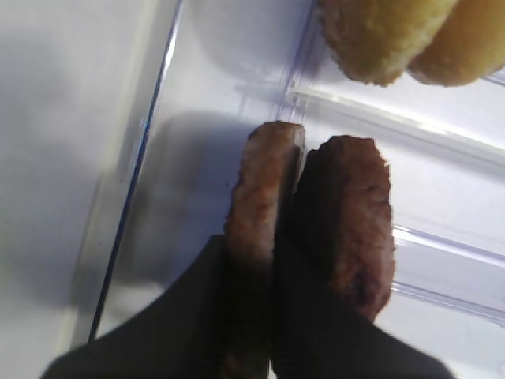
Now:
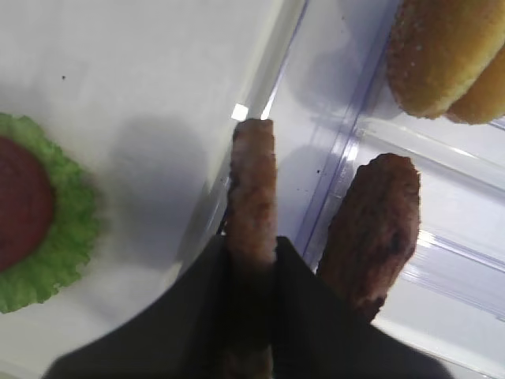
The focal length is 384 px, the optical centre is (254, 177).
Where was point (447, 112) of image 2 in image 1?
[409, 70]
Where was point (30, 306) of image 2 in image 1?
out of view
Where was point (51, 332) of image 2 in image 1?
out of view
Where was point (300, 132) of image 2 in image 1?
[222, 107]
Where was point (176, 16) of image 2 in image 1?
out of view
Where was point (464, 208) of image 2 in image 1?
[443, 191]
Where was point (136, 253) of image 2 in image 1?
[22, 283]
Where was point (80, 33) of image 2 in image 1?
out of view
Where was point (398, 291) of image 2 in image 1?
hidden
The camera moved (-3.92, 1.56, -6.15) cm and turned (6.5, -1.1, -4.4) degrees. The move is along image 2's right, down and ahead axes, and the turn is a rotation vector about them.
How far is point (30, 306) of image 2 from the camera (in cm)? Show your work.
Match in image 1: out of view, so can't triangulate
Estimated depth ≈ 24.8 cm
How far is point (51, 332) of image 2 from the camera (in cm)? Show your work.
Match in image 1: out of view, so can't triangulate
Estimated depth ≈ 24.9 cm
